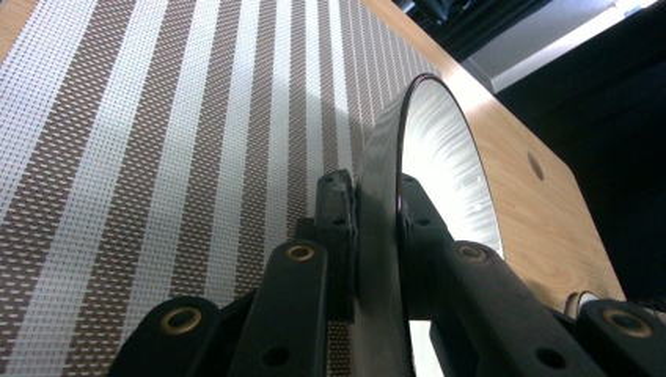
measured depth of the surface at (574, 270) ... 43 cm.
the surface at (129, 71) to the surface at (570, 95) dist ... 165 cm.
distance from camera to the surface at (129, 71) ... 13 cm.
